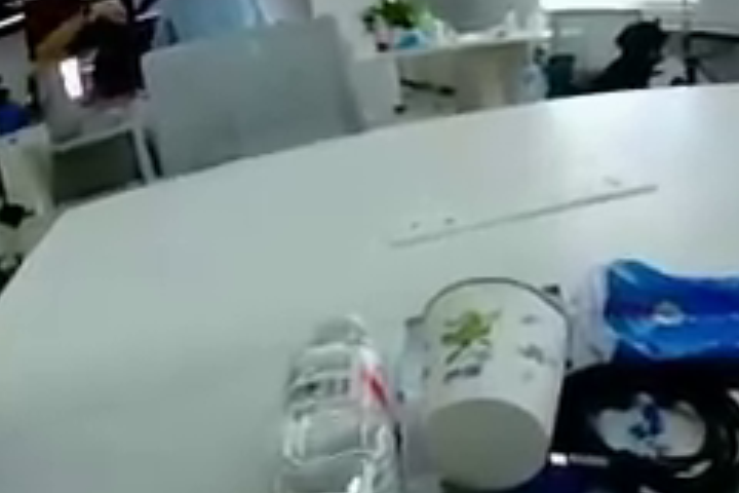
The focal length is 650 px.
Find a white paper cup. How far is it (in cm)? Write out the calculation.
Position in the image: (497, 334)
Opposite edges: (489, 489), (498, 279)
Size in pixels = sqrt((498 - 489)**2 + (489 - 279)**2) = 210 px
Real size ~ 9.6 cm
Distance = focal length * real size / size in pixels = 650 * 9.6 / 210 = 29.7 cm
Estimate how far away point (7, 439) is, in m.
0.383
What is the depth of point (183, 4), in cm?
216.1
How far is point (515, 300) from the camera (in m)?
0.298
